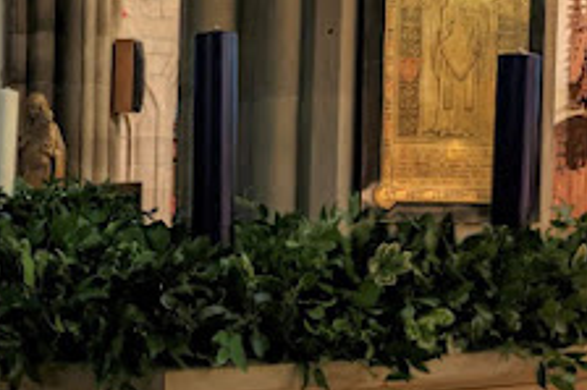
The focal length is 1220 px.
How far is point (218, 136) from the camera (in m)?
1.375
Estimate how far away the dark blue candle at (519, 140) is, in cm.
160.7
